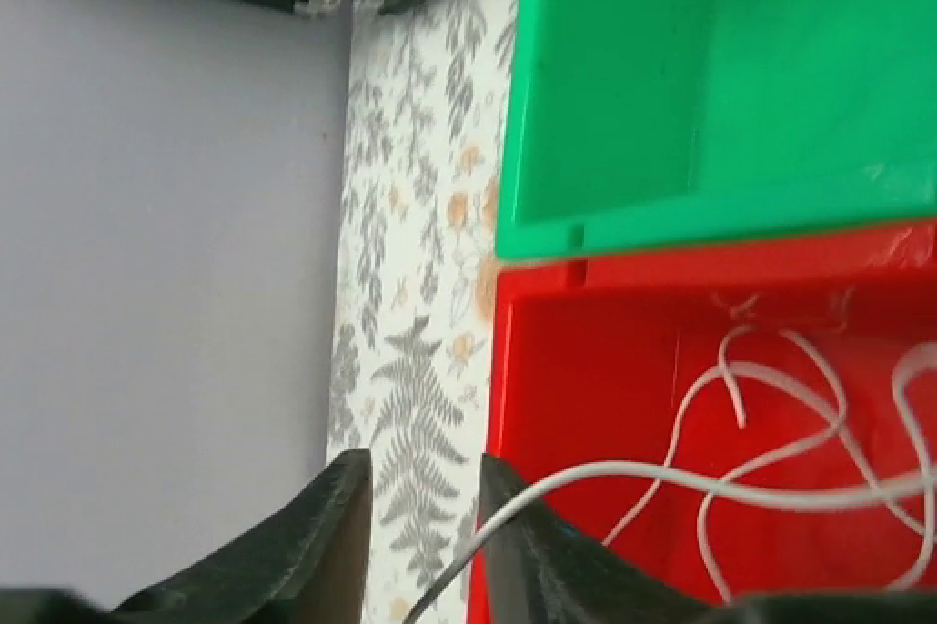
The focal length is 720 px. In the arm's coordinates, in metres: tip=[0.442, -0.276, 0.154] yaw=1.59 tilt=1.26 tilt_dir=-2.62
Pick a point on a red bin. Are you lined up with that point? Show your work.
Red bin: pixel (592, 361)
Going straight down, the gripper lands at: (774, 470)
Gap right in the image ≈ -0.031 m
Gap up in the image ≈ 0.034 m
Image right, in the arm's axes = (cos(yaw), sin(yaw)) = (cos(1.59), sin(1.59)) = (-0.019, 1.000)
Image up, in the arm's axes = (-sin(yaw), cos(yaw)) = (-1.000, -0.019)
Move = gap right · image right + gap up · image up = -0.031 · (-0.019, 1.000) + 0.034 · (-1.000, -0.019) = (-0.033, -0.032) m
Goal = tip + move = (0.442, -0.276) + (-0.033, -0.032) = (0.409, -0.308) m
Distance to move = √((-0.033)² + (-0.032)²) = 0.046 m
Lined up (within 0.02 m)? 0.046 ≥ 0.02, so no
